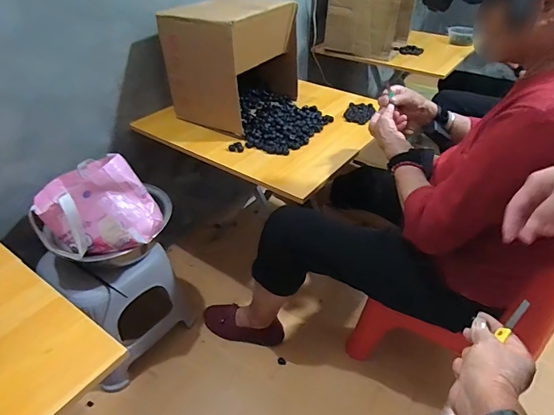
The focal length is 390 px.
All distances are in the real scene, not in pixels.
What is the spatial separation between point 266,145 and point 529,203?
66.6 cm

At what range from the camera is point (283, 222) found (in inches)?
35.76

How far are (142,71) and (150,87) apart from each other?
0.164ft

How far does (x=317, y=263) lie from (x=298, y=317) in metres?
0.328

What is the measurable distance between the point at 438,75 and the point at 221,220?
3.397ft

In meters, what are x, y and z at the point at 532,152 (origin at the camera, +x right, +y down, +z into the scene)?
(0.370, -0.080, 0.557)

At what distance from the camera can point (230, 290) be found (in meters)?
1.456

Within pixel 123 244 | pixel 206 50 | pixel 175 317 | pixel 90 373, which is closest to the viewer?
pixel 90 373

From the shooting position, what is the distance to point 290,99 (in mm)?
1234

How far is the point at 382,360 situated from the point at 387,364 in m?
0.015

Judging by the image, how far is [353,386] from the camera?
1010 millimetres

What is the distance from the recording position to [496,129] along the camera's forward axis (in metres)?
0.590

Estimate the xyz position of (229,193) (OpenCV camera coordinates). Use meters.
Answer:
(-0.173, -0.050, 1.427)

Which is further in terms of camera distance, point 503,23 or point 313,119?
point 313,119

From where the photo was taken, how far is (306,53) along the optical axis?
1.745 metres

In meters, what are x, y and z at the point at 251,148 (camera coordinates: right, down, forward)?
(-0.066, -0.155, 1.022)

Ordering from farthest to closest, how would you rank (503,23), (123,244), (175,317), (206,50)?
1. (175,317)
2. (206,50)
3. (123,244)
4. (503,23)

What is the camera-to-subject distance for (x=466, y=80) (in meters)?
1.809

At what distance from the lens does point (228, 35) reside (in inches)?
35.33

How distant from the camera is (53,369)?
52.8 cm

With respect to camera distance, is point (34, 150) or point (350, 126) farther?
point (350, 126)

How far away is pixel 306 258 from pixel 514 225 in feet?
1.716

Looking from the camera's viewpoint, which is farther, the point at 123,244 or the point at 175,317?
the point at 175,317
